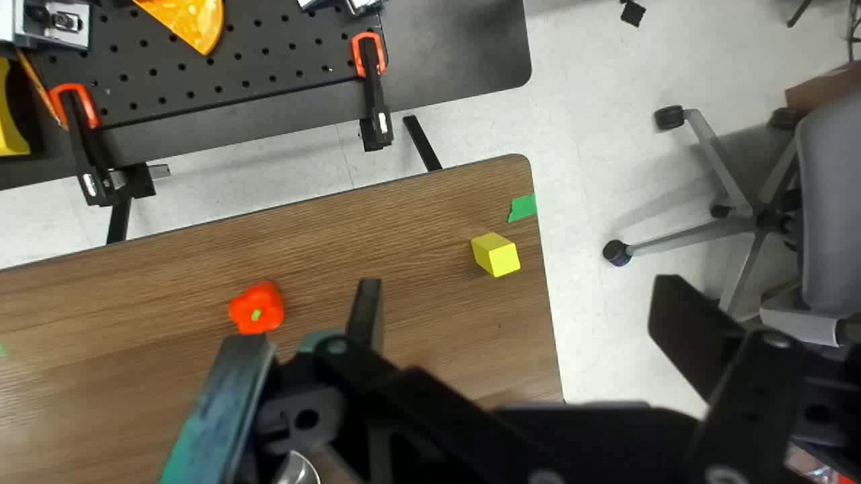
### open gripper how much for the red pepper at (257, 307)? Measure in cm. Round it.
5cm

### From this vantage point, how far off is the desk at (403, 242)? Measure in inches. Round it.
21in

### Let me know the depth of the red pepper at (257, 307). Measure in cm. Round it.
44cm

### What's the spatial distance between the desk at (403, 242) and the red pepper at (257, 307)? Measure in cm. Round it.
17cm

